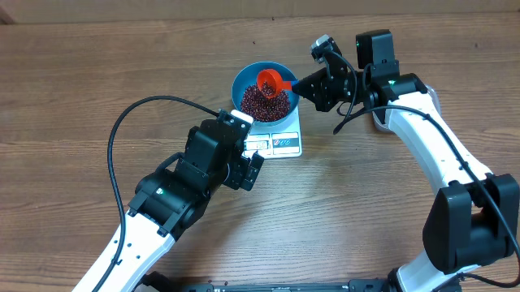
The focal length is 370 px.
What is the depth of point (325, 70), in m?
0.74
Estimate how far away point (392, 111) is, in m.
0.57
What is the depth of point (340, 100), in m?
0.72
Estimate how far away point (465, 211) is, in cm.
43.5
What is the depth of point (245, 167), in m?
0.63
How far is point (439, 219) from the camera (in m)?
0.46
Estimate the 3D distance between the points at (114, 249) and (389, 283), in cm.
51.6
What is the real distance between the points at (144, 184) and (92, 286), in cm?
13.1
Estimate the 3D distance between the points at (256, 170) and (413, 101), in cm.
27.6
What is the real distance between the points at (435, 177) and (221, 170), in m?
0.29
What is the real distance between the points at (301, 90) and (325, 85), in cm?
9.2
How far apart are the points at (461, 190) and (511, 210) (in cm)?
6.6
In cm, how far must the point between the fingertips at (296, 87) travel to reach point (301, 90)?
1.7
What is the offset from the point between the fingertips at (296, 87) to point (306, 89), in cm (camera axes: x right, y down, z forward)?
2.0, 0.7, -1.1
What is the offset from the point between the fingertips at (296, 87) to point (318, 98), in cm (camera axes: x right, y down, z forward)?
3.9, 3.1, -5.2
